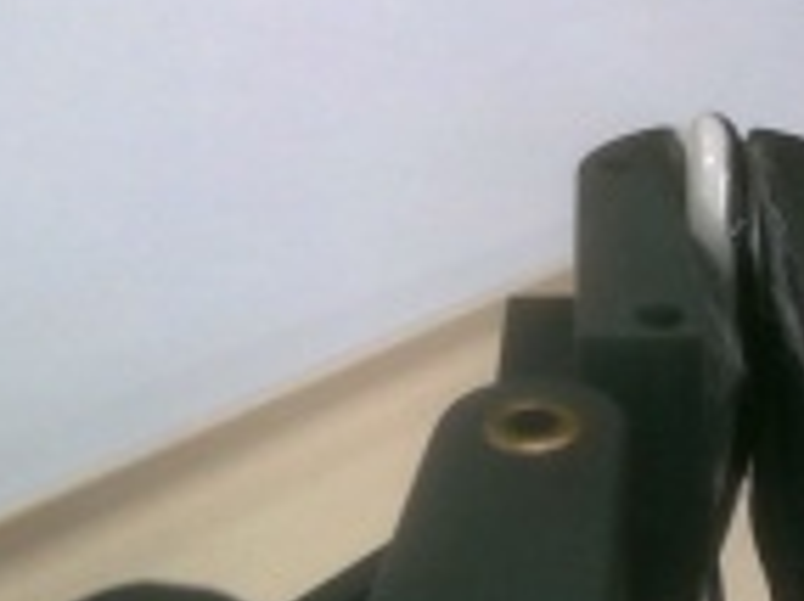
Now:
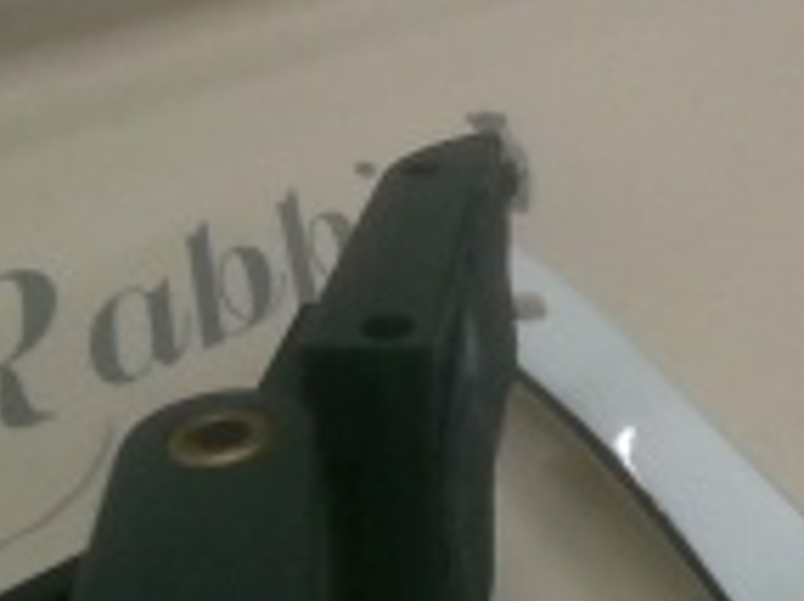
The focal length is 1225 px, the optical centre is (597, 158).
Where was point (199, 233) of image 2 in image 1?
out of view
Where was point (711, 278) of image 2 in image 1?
out of view
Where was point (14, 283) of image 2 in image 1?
out of view
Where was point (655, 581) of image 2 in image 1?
out of view
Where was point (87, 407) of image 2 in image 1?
out of view
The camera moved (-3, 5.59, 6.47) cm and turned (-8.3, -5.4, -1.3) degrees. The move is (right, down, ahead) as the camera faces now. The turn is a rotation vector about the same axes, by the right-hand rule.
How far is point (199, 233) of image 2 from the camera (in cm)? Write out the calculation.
Match in image 1: out of view, so can't triangulate
Depth: about 15.8 cm
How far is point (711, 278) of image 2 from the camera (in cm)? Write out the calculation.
Match in image 1: out of view, so can't triangulate
Depth: about 18.4 cm
